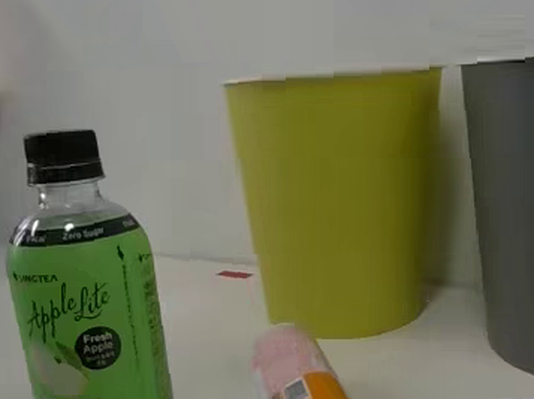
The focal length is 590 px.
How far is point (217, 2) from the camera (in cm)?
69.7
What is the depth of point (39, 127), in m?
0.922
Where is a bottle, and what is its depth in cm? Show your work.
Position in the image: (84, 289)
Edge pixels: (26, 356), (161, 331)
Size in the image = √((161 − 26)² + (356 − 331)²) = 137 px
Real size ≈ 5.9 cm
Distance from the camera = focal length × real size ÷ size in the image = 590 × 5.9 ÷ 137 = 25.4 cm
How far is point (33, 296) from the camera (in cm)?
24.6
